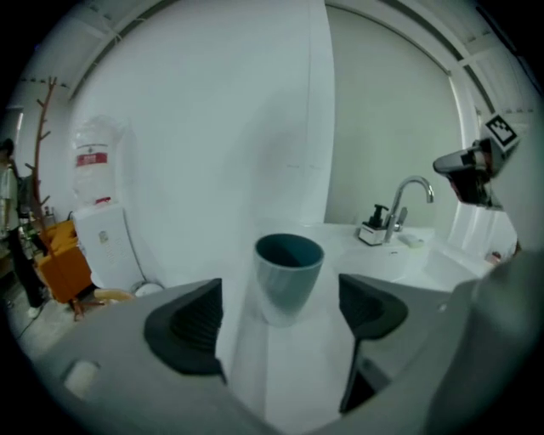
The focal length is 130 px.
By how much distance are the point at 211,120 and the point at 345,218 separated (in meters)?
0.74

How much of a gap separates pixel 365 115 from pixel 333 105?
271mm

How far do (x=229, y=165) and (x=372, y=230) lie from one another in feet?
1.83

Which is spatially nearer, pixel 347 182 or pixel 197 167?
pixel 197 167

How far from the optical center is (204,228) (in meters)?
0.51

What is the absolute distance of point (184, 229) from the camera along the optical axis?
513mm

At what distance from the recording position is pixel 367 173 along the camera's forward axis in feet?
1.77

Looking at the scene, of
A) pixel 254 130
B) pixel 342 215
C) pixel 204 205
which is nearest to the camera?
pixel 254 130

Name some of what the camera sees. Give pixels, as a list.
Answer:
- cup (289, 267)

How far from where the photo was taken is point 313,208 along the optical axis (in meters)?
0.47

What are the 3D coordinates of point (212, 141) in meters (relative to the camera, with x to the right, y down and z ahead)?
(-0.237, -0.283, 0.415)

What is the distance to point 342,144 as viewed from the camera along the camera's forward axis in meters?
0.51

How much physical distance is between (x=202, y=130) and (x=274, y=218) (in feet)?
1.47

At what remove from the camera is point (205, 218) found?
0.49 metres

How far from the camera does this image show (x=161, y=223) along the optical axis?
20.31 inches

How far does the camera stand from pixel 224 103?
37.3cm

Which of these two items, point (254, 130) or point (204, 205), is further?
point (204, 205)

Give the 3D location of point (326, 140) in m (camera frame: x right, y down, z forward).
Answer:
(0.185, -0.272, 0.402)
